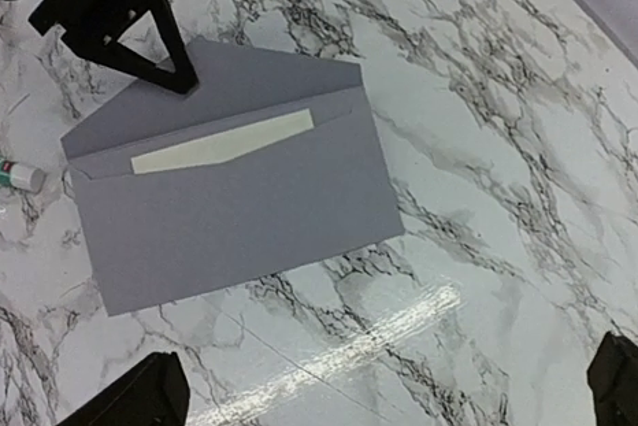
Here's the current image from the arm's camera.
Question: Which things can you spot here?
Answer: Envelope, paper insert, white-capped object, black gripper parts, marble-patterned surface

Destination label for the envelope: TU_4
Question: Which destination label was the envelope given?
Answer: The envelope's destination label is TU_4.

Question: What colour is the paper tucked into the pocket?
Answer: Pale cream

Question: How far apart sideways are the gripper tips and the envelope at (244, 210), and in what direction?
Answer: left 8.9 cm

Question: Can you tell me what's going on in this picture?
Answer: An open grey envelope with a slip of pale paper inside lies on a marble-patterned surface, with black gripper parts and a small white-capped object at the edges.

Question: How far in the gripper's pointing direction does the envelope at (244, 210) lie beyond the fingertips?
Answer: 19.9 cm

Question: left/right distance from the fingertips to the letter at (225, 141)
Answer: left 10.3 cm

